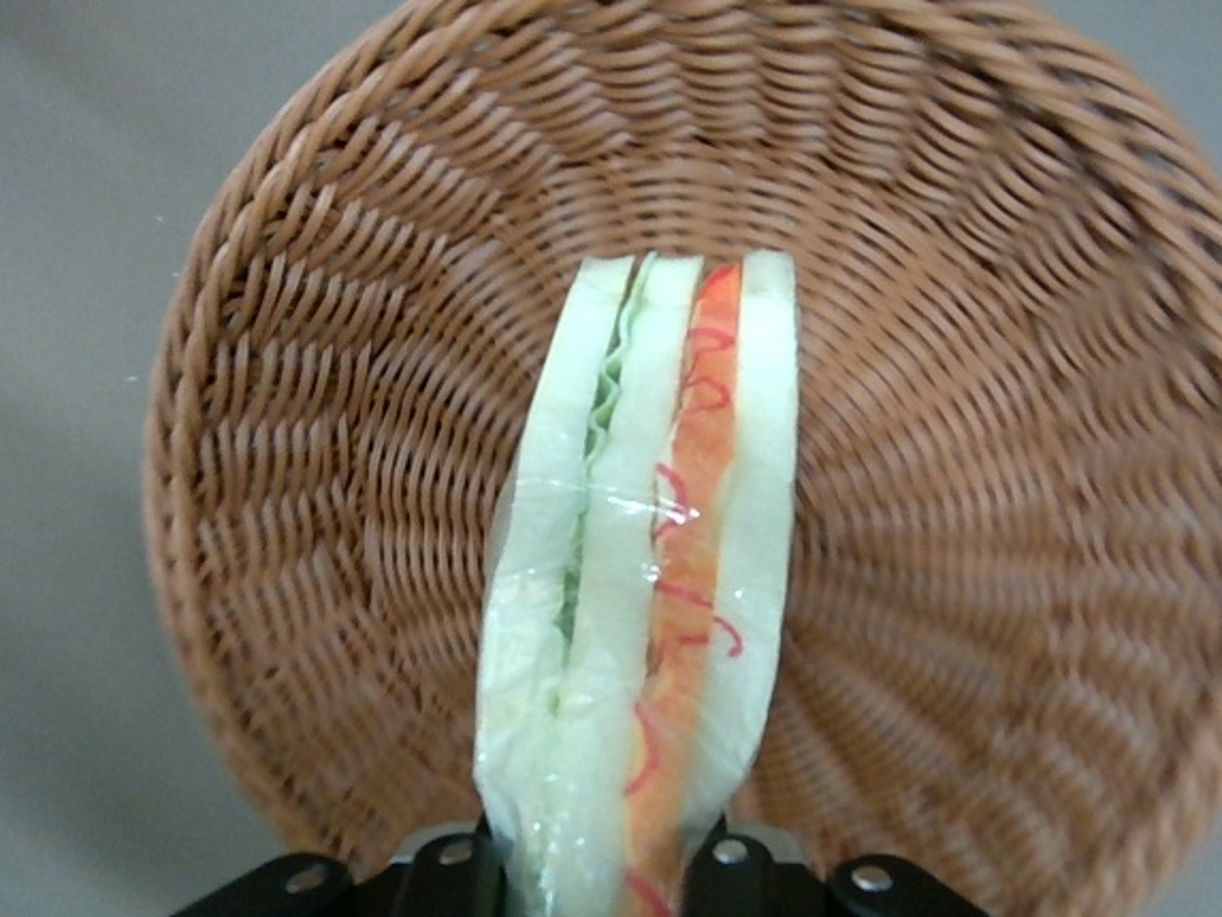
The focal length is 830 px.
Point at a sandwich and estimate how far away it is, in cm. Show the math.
Location: (642, 619)
Edge pixels: (484, 621), (779, 652)
Span in the image = √((779 - 484)² + (652 - 621)²) = 297 px
True span ≈ 5.0 cm
Distance from the camera = focal length × true span / span in the image = 830 × 5.0 / 297 = 14.0 cm
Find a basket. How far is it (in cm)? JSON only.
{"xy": [992, 491], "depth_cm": 23.5}
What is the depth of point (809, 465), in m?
0.242
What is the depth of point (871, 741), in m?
0.258
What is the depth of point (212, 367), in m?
0.217
